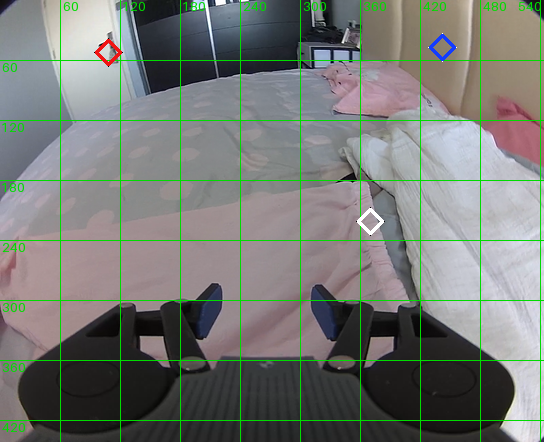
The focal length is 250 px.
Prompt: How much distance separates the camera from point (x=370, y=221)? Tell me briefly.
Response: Point (x=370, y=221) sits about 0.319 metres away.

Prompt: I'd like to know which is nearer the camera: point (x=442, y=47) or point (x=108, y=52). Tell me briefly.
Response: Point (x=442, y=47) is in front.

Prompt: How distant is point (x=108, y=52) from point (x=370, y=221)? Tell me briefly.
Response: My estimate is 2.662 metres.

